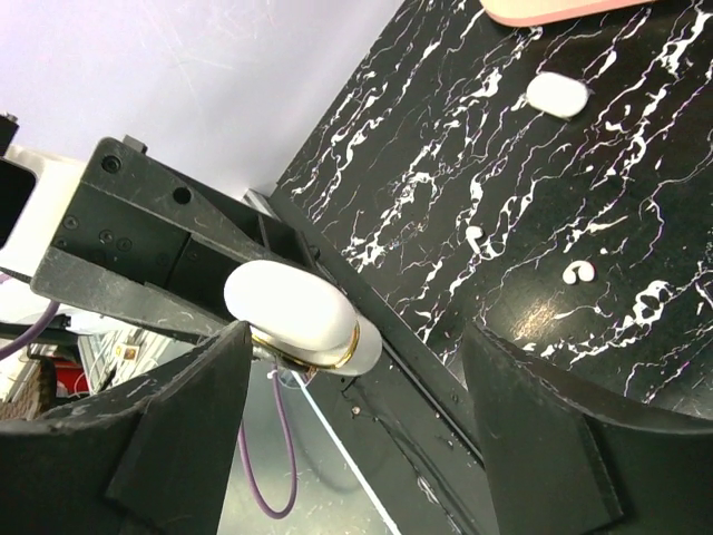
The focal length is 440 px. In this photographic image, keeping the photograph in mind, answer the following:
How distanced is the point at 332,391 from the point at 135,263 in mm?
400

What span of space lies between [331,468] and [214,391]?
1.571 ft

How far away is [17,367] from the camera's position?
1.141 metres

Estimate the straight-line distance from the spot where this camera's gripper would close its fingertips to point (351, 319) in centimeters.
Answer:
0.8

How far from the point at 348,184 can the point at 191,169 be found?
26.1cm

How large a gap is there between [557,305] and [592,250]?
0.210 ft

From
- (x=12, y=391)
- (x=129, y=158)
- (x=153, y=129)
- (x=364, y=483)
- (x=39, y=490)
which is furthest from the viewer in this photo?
(x=12, y=391)

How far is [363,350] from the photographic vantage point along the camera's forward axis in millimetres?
146

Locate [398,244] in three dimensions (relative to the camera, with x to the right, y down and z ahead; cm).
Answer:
(4.8, -3.6, 56.4)

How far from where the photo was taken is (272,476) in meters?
0.587

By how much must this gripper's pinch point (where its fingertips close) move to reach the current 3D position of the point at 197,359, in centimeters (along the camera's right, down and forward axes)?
(-3.8, 0.2, -4.4)

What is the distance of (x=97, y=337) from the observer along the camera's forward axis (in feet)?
3.229

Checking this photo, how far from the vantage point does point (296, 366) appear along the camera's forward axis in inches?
6.40

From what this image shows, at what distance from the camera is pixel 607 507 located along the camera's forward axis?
0.063 m

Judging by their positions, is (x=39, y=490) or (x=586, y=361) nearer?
(x=39, y=490)

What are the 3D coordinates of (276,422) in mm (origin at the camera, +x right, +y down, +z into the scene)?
(-117, 209, 605)

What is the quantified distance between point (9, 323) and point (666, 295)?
62.2 centimetres

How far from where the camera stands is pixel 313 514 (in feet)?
1.760

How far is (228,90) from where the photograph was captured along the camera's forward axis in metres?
0.651

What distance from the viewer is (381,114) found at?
2.091ft

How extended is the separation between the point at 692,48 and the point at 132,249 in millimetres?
521

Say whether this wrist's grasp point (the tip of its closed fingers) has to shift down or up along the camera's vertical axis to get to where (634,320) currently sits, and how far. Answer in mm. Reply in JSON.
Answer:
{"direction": "down", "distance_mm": 24}

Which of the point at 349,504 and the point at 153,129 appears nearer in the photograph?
the point at 349,504

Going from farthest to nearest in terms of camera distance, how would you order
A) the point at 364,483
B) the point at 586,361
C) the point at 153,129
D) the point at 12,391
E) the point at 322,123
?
the point at 12,391 > the point at 322,123 > the point at 153,129 > the point at 364,483 > the point at 586,361

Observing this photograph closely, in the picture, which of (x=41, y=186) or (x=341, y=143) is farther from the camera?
(x=341, y=143)

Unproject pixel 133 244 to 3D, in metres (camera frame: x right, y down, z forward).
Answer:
(-0.106, -0.013, 0.201)

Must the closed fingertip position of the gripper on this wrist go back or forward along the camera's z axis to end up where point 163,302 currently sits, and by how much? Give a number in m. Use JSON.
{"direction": "forward", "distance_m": 0.031}
